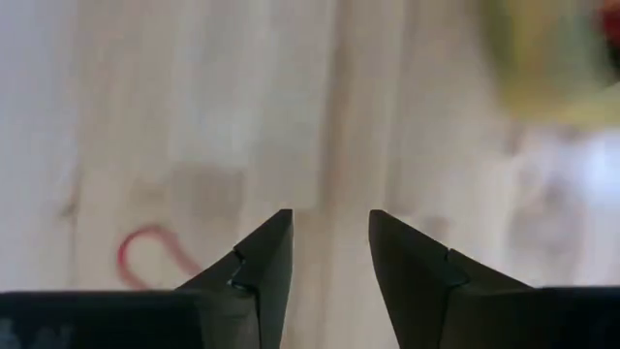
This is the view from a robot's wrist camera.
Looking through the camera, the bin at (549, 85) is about 15.4 centimetres away.
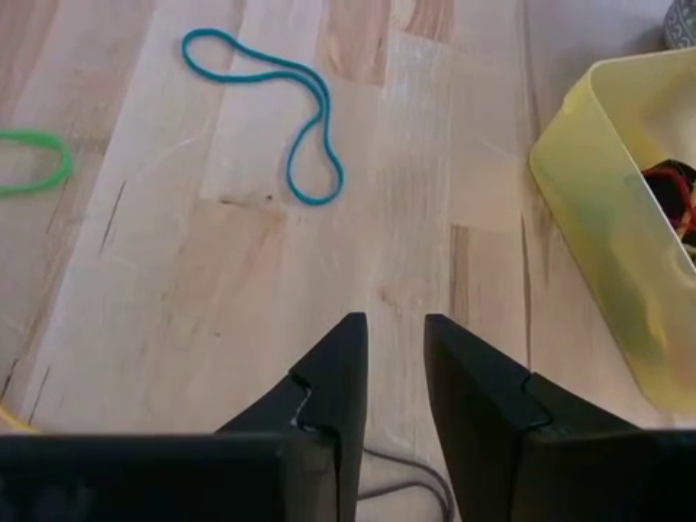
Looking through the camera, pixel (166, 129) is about 23.8 centimetres away.
